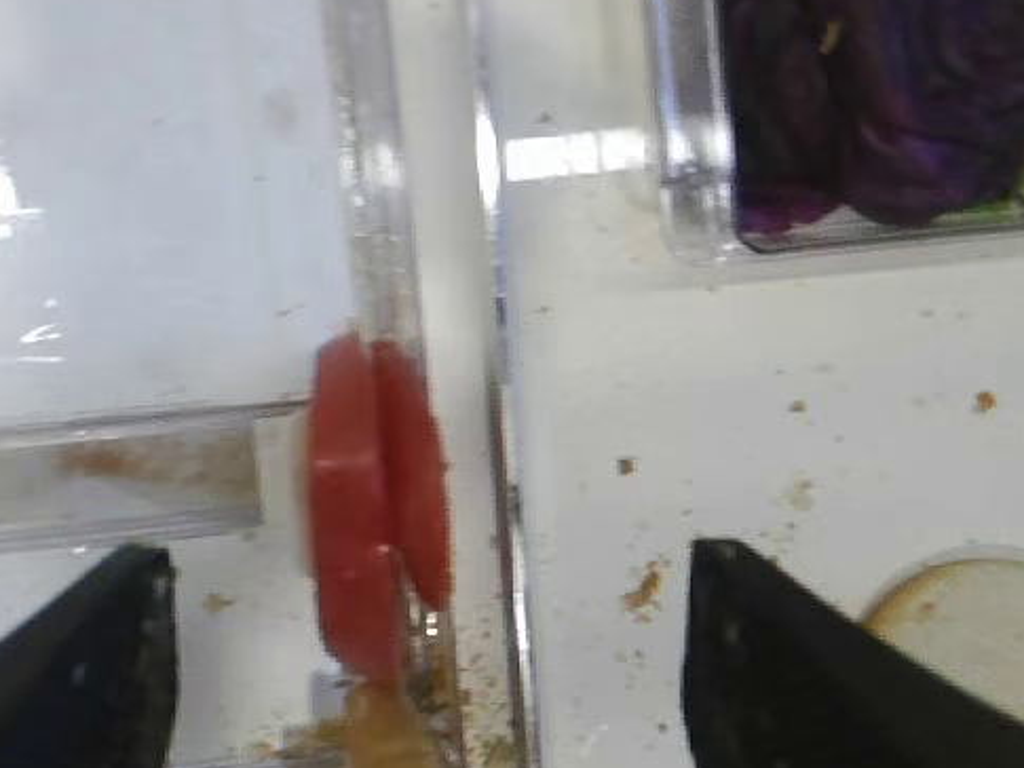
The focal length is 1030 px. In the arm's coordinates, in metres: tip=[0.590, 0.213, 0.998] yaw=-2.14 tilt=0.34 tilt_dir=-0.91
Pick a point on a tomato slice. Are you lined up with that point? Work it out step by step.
Tomato slice: at (410, 437)
Spot straight below the gripper: (370, 484)
Offset right in the picture ≈ 0.009 m
Offset up in the picture ≈ 0.010 m
Picture right, in the arm's axes = (cos(yaw), sin(yaw)) = (cos(-2.14), sin(-2.14)) = (-0.539, -0.842)
Picture up, in the arm's axes = (-sin(yaw), cos(yaw)) = (0.842, -0.539)
Move = offset right × picture right + offset up × picture up = 0.009 × (-0.539, -0.842) + 0.010 × (0.842, -0.539) = (0.004, -0.013) m
New position = tip + move = (0.590, 0.213) + (0.004, -0.013) = (0.594, 0.200) m
Length of the move = √(0.004² + (-0.013)²) = 0.014 m
Lined up (within 0.02 m)? 0.014 < 0.02, so yes
